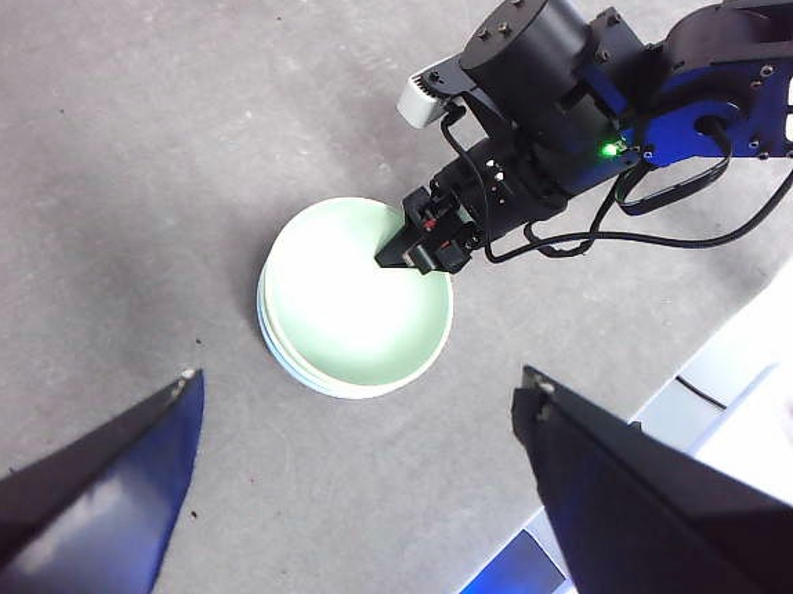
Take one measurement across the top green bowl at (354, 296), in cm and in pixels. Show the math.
Actual span: about 14.7 cm
Edge pixels: (289, 221), (411, 380)
Apparent span = sqrt((411 - 289)^2 + (380 - 221)^2) = 200 px
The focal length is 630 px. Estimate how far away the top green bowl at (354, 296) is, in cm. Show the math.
Distance = focal length * actual span / apparent span = 630 * 14.7 / 200 = 46.3 cm
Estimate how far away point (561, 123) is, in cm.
33.8
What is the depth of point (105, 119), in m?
0.553
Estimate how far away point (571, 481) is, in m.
0.105
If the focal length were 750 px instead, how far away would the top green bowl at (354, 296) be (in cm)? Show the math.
Distance = focal length * actual span / apparent span = 750 * 14.7 / 200 = 55.1 cm
